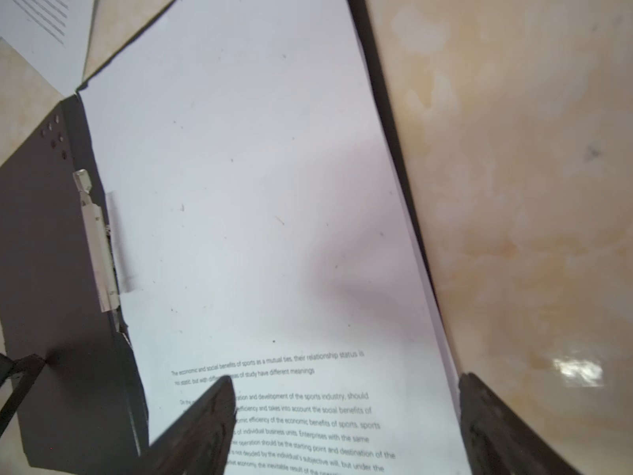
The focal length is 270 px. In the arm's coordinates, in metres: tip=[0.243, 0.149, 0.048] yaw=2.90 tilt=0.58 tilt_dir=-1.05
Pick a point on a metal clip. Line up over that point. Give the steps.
Metal clip: at (95, 238)
Going straight down, the gripper lands at: (374, 346)
Offset right in the picture ≈ -0.224 m
Offset up in the picture ≈ 0.044 m
Picture right, in the arm's axes = (cos(yaw), sin(yaw)) = (cos(2.90), sin(2.90)) = (-0.971, 0.239)
Picture up, in the arm's axes = (-sin(yaw), cos(yaw)) = (-0.239, -0.971)
Move = offset right · picture right + offset up · picture up = -0.224 · (-0.971, 0.239) + 0.044 · (-0.239, -0.971) = (0.207, -0.096) m
Goal = tip + move = (0.243, 0.149) + (0.207, -0.096) = (0.450, 0.053) m
Length of the move = √(0.207² + (-0.096)²) = 0.228 m
Lined up before moving (within 0.02 m)? 0.228 ≥ 0.02, so no
